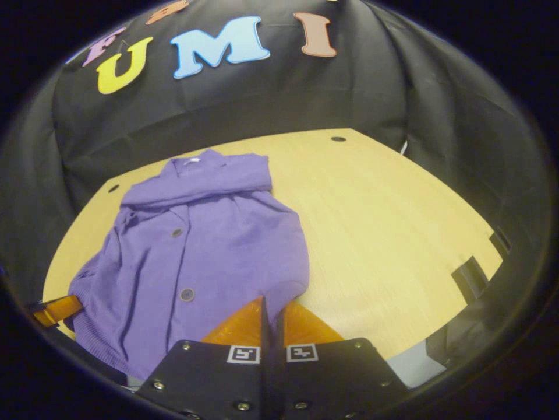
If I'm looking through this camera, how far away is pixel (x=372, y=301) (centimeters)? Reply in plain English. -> Measured from the camera, pixel (x=372, y=301) is 17.7 cm away.
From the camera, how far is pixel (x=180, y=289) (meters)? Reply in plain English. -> Along the camera's viewing axis, pixel (x=180, y=289) is 0.203 m out.
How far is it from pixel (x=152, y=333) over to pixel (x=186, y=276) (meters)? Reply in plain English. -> The distance from pixel (x=152, y=333) to pixel (x=186, y=276) is 0.109 m.
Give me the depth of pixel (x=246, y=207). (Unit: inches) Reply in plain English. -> From where the picture was taken, pixel (x=246, y=207) is about 12.6 in away.
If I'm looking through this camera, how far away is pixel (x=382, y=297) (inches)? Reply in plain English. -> From the lens, pixel (x=382, y=297) is about 7.0 in away.
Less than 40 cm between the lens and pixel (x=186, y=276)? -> yes
